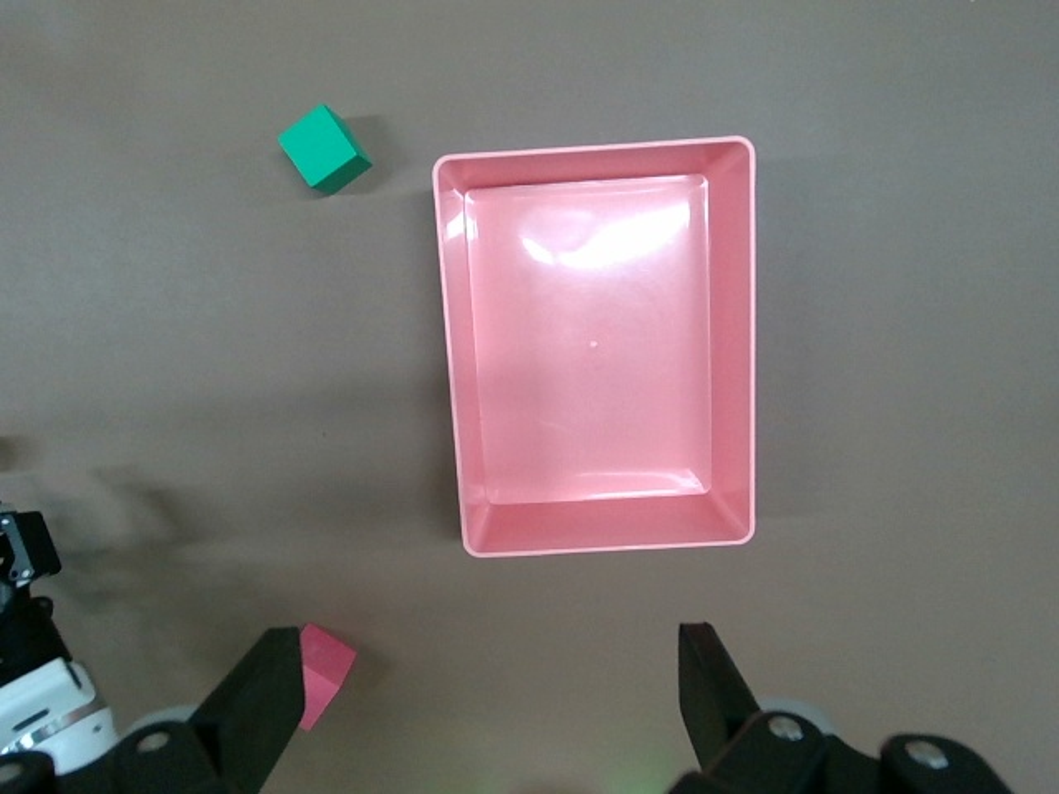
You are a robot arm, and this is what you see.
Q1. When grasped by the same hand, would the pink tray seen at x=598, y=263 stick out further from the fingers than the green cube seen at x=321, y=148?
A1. yes

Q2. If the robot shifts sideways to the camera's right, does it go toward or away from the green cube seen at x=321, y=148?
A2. away from

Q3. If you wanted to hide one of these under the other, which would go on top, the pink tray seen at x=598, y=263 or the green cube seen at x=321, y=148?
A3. the pink tray

